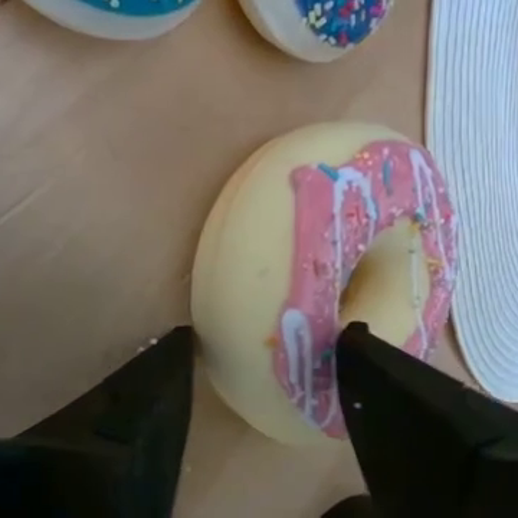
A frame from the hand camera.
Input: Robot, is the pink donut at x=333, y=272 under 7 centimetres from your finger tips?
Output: yes
